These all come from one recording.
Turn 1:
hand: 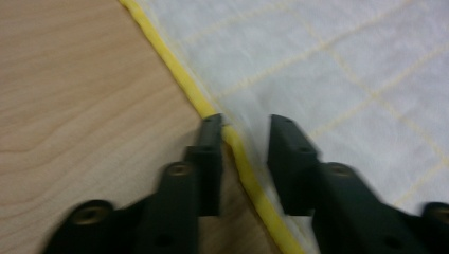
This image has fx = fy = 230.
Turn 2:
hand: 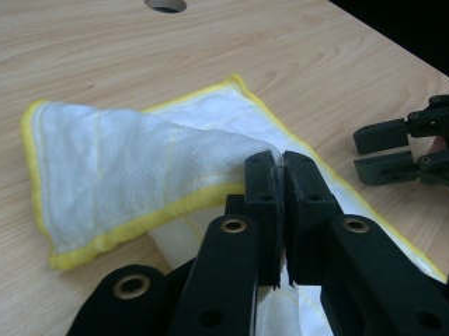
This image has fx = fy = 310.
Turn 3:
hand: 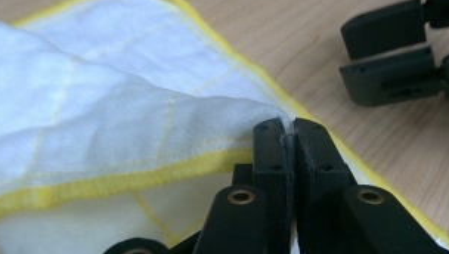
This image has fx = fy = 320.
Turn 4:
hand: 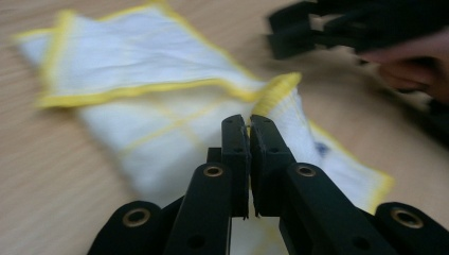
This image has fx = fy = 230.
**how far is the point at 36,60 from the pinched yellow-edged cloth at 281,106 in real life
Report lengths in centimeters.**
17.6 cm.

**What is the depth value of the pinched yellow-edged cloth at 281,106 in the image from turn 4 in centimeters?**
11.4 cm.

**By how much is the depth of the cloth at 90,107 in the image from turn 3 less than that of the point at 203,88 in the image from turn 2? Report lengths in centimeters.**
14.2 cm.

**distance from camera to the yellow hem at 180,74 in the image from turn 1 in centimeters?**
13.5 cm.

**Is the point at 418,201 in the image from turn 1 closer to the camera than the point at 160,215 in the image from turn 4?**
No.

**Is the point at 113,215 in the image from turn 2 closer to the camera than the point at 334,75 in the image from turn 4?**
Yes.

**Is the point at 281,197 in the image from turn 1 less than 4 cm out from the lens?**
No.

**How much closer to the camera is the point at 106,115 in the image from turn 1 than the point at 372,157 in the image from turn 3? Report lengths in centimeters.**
3.4 cm.

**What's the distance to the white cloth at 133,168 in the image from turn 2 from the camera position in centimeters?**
15.4 cm.

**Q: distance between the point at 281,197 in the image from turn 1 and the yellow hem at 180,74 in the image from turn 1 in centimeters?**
9.1 cm.

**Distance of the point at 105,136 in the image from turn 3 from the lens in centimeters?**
13.0 cm.

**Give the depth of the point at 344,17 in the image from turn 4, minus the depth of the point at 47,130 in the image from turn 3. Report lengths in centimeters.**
2.4 cm.

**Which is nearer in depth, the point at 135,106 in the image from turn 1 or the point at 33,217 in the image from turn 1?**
The point at 33,217 in the image from turn 1.

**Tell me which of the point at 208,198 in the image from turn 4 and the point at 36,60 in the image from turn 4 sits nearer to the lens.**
The point at 208,198 in the image from turn 4.

